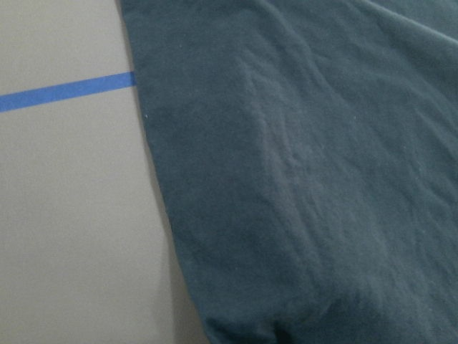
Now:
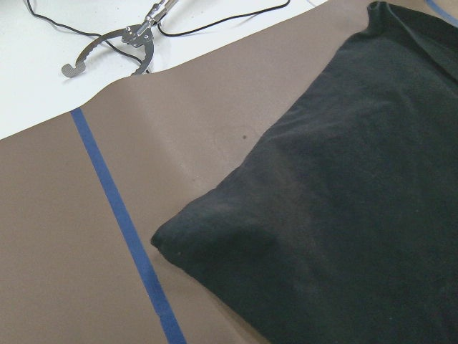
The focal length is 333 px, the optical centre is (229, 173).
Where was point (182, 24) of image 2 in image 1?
out of view
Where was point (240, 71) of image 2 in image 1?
out of view
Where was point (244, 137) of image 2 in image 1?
out of view
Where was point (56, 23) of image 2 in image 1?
out of view
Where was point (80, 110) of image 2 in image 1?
out of view
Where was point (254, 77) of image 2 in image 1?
out of view
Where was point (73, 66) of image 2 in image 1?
out of view
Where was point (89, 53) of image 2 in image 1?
out of view
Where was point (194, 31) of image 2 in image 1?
out of view
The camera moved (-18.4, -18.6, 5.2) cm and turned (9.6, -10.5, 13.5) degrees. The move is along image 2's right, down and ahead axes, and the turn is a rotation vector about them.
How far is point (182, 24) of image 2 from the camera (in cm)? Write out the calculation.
Same point in image 1: out of view, so can't triangulate
Depth by eye ≈ 55.5 cm
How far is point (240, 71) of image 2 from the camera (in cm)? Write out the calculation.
Same point in image 1: out of view, so can't triangulate
Depth by eye ≈ 33.7 cm
